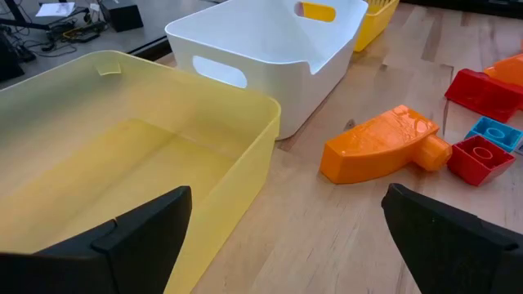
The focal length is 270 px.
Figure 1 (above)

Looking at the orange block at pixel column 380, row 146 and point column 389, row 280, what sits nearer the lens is point column 389, row 280.
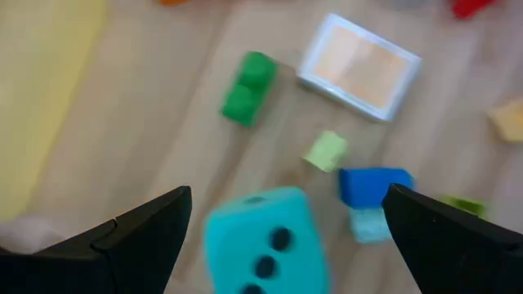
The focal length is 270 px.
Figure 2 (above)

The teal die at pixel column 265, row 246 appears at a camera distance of 7 inches.
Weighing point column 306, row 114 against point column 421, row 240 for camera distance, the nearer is point column 421, row 240.
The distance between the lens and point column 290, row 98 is 10 inches.
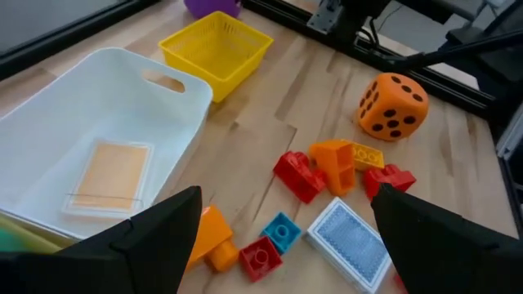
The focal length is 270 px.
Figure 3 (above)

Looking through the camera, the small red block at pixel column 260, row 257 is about 10 inches away.
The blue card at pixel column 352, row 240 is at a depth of 12 inches.
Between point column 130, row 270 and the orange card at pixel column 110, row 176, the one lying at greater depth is the orange card at pixel column 110, row 176.
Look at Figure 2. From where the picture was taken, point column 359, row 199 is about 9 inches away.
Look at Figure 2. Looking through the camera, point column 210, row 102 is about 10 inches away.
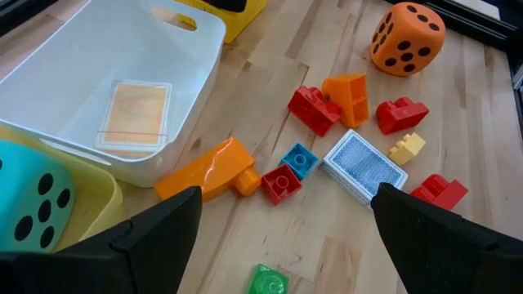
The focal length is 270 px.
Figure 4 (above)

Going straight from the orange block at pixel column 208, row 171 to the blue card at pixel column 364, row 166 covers 7 inches.
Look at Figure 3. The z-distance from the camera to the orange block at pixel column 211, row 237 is 10 inches.
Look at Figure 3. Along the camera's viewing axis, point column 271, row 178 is 13 inches out.
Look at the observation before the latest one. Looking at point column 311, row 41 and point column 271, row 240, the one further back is point column 311, row 41.
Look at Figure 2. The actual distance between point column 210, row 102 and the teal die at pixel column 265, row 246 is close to 6 inches.
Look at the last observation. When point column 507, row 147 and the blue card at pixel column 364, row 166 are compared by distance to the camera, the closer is the blue card at pixel column 364, row 166.
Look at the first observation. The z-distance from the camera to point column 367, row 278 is 6 inches.
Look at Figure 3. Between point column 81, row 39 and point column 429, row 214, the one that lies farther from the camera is point column 81, row 39.
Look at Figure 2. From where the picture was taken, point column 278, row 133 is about 10 inches away.
